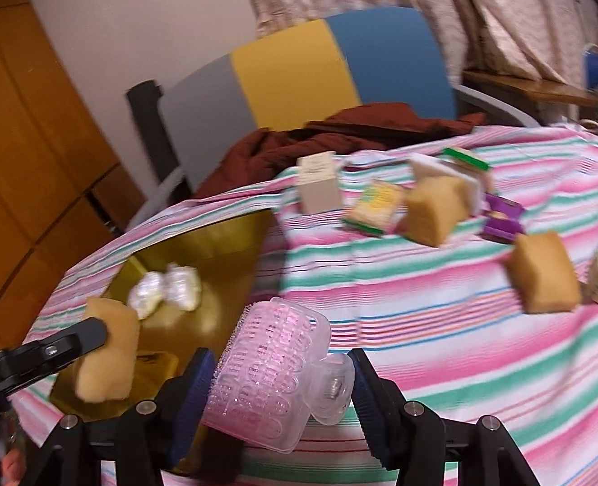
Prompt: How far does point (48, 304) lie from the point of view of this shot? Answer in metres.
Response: 0.61

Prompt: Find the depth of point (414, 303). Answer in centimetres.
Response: 22

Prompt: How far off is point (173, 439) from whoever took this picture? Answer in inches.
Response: 2

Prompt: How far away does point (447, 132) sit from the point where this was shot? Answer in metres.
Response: 0.50

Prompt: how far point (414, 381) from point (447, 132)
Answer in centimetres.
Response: 53

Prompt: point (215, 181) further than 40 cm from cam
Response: Yes.

